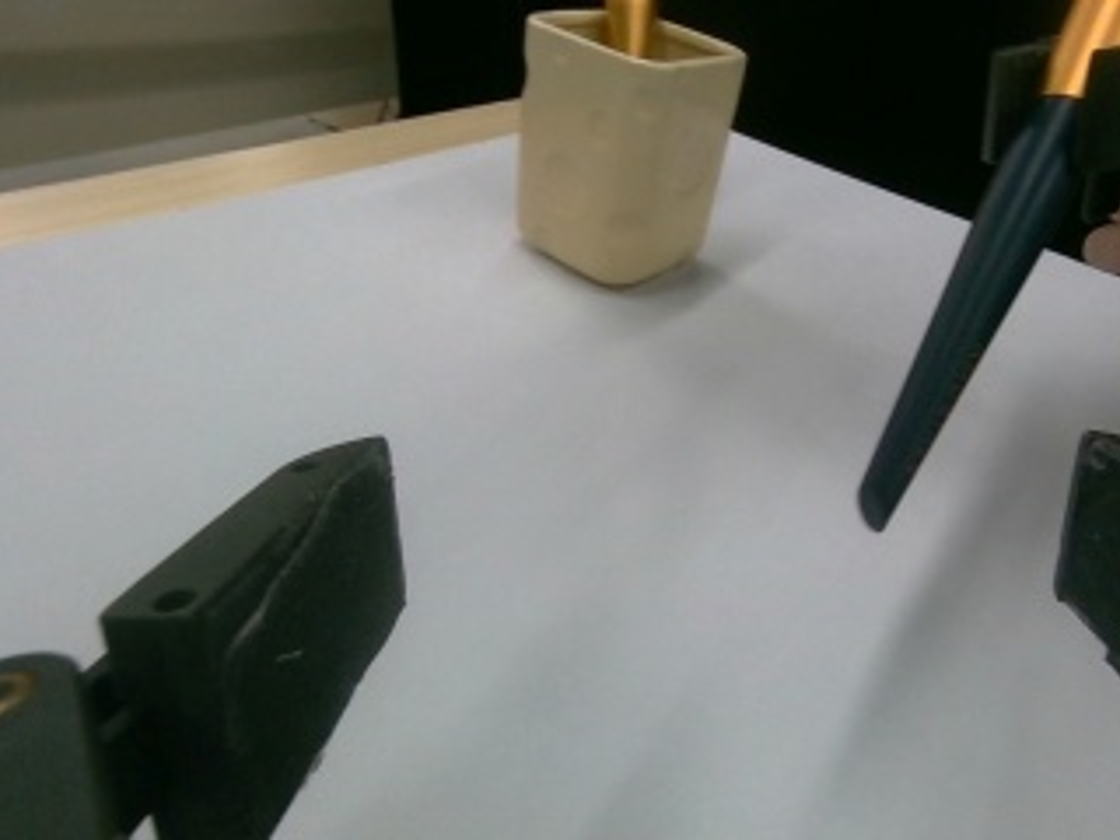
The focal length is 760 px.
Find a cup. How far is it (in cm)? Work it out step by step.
Pixel: (624, 117)
Edges: (596, 282), (633, 58)
Apparent size = sqrt((633 - 596)^2 + (282 - 58)^2) = 227 px
Physical size ≈ 10.3 cm
Depth = focal length * physical size / apparent size = 760 * 10.3 / 227 = 34.5 cm
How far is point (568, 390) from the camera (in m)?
0.310
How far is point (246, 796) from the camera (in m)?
0.063
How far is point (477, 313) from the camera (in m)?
0.342
